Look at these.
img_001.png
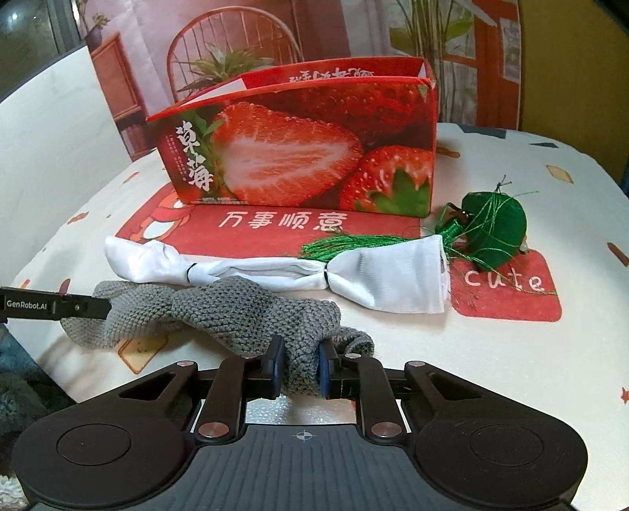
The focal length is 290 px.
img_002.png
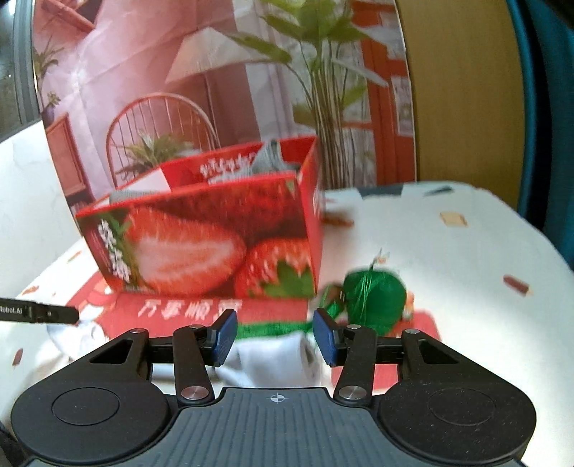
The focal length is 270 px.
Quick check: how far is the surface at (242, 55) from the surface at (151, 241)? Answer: The surface at (151, 241) lies at a distance from the surface at (242, 55) of about 52.9 cm.
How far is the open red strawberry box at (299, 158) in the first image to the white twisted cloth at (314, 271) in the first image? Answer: The white twisted cloth at (314, 271) in the first image lies at a distance from the open red strawberry box at (299, 158) in the first image of about 11.4 cm.
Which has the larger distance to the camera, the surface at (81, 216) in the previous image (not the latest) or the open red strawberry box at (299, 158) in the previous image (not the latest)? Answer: Between the surface at (81, 216) in the previous image (not the latest) and the open red strawberry box at (299, 158) in the previous image (not the latest), the one lying at greater depth is the surface at (81, 216) in the previous image (not the latest).
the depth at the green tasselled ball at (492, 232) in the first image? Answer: In camera coordinates, the green tasselled ball at (492, 232) in the first image has a depth of 17.3 cm.
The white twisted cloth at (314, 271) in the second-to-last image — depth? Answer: The distance between the lens and the white twisted cloth at (314, 271) in the second-to-last image is 20.9 cm.
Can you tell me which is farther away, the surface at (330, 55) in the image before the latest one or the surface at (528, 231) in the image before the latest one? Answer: Seen from the camera, of the surface at (330, 55) in the image before the latest one and the surface at (528, 231) in the image before the latest one the further one is the surface at (330, 55) in the image before the latest one.
